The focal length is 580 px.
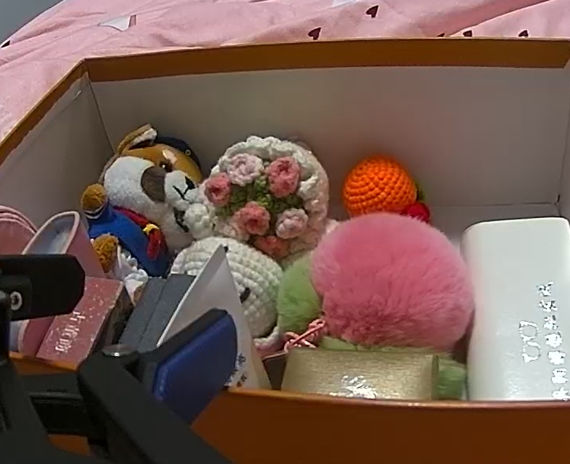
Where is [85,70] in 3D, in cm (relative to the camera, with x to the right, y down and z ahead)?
(-13.0, -9.8, 35.3)

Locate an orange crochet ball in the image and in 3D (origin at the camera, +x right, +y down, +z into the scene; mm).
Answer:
[379,187], at (52, -24, 322)

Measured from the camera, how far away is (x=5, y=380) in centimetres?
8.8

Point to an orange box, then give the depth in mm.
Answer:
(334, 52), 312 mm

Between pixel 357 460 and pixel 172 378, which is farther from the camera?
pixel 357 460

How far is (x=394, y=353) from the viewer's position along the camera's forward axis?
228 mm

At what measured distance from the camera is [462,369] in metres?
0.25

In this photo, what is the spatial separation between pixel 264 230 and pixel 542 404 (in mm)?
180

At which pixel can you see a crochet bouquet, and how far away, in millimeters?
[266,196], 293 millimeters

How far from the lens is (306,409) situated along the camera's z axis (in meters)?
0.16

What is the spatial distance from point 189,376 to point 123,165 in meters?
0.23

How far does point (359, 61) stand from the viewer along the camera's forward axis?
0.31m

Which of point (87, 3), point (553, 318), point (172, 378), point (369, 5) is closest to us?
point (172, 378)

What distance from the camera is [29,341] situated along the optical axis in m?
0.20

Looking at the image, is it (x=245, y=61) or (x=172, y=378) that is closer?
(x=172, y=378)

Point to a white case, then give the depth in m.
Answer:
(527, 309), 0.256 m

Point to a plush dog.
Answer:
(144, 187)

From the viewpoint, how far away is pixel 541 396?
221 millimetres

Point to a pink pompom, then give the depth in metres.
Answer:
[389,281], 0.248 metres

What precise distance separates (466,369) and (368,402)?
119mm

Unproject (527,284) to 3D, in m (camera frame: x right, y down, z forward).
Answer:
(0.115, 0.027, 0.267)

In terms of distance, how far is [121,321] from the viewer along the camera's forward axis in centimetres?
22.7

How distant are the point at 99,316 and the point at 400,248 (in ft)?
0.43
